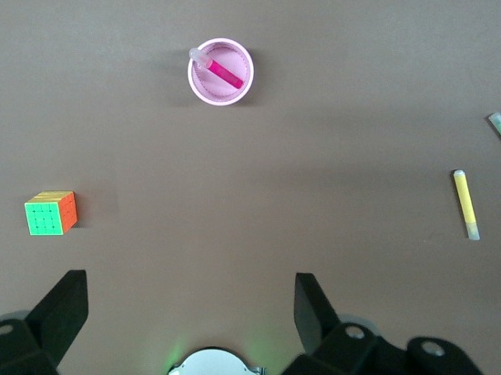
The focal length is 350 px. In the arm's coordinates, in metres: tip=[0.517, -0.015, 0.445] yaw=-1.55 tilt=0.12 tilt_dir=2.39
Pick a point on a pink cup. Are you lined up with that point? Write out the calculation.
Pink cup: at (221, 90)
Going straight down, the gripper lands at: (229, 150)
Offset right in the picture ~ -0.010 m
Offset up in the picture ~ 0.100 m
Picture right, in the arm's axes = (cos(yaw), sin(yaw)) = (cos(-1.55), sin(-1.55)) = (0.021, -1.000)
Picture up, in the arm's axes = (-sin(yaw), cos(yaw)) = (1.000, 0.021)
Move = offset right * picture right + offset up * picture up = -0.010 * (0.021, -1.000) + 0.100 * (1.000, 0.021) = (0.100, 0.012) m
New position = tip + move = (0.517, -0.015) + (0.100, 0.012) = (0.617, -0.003) m
Distance to move = sqrt(0.100**2 + 0.012**2) = 0.101 m
Lined up (within 0.02 m)? 0.101 >= 0.02, so no
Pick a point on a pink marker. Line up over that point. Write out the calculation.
Pink marker: at (199, 56)
Going straight down, the gripper lands at: (229, 150)
Offset right in the picture ~ -0.033 m
Offset up in the picture ~ 0.143 m
Picture right, in the arm's axes = (cos(yaw), sin(yaw)) = (cos(-1.55), sin(-1.55)) = (0.021, -1.000)
Picture up, in the arm's axes = (-sin(yaw), cos(yaw)) = (1.000, 0.021)
Move = offset right * picture right + offset up * picture up = -0.033 * (0.021, -1.000) + 0.143 * (1.000, 0.021) = (0.142, 0.036) m
New position = tip + move = (0.517, -0.015) + (0.142, 0.036) = (0.659, 0.021) m
Distance to move = sqrt(0.142**2 + 0.036**2) = 0.146 m
Lined up to begin with (within 0.02 m)? 0.146 >= 0.02, so no
